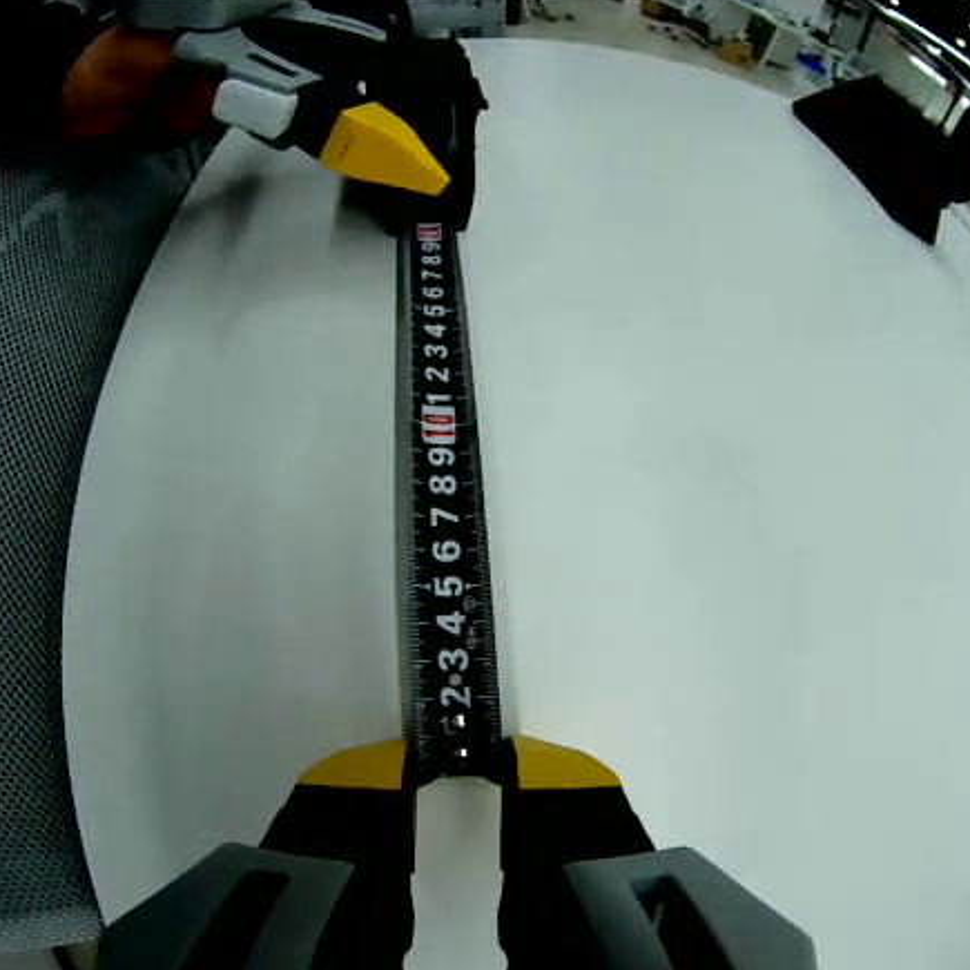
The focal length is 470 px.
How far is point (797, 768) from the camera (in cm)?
11.2
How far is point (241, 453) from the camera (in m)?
0.15
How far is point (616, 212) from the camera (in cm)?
18.6
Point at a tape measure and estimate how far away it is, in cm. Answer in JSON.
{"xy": [451, 674], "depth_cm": 11.1}
